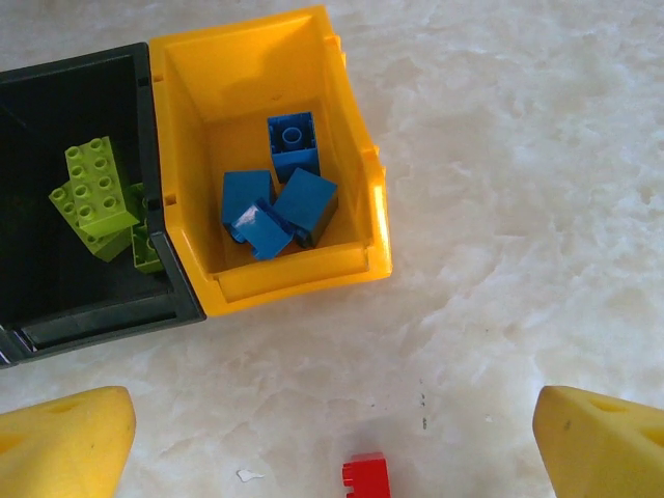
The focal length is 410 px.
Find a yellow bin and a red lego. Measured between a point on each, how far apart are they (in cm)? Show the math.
Yellow bin: pixel (250, 63), depth: about 29.1 cm
Red lego: pixel (365, 475), depth: about 21.9 cm
Difference in the image plane: about 26.7 cm
Depth difference = 29.1 - 21.9 = 7.2 cm
Straight-line distance = sqrt(difference in the image plane^2 + depth difference^2) = sqrt(26.7^2 + 7.2^2) = 27.7 cm
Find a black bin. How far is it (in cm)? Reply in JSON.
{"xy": [73, 93], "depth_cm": 27.9}
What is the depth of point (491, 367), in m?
0.264
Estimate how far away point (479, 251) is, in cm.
29.0
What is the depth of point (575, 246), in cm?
28.8
